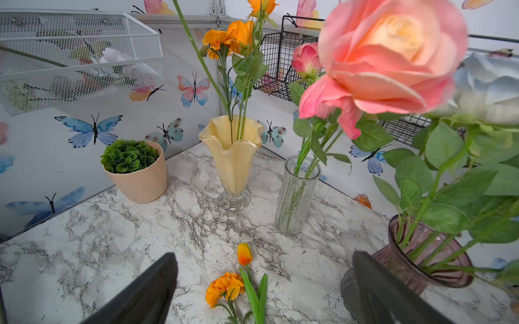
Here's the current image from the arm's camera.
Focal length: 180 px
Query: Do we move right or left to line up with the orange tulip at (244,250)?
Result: left
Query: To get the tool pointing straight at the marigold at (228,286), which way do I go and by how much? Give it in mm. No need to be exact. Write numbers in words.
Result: left: sixty-six millimetres, down: two hundred seventy-two millimetres
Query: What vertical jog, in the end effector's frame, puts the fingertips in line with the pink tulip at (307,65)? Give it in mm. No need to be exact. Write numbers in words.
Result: up: eighty-five millimetres
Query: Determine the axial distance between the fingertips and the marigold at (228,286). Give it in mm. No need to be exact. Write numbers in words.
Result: one hundred fifty millimetres
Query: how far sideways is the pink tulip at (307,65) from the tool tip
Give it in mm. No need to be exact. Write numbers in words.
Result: right: eighty-eight millimetres
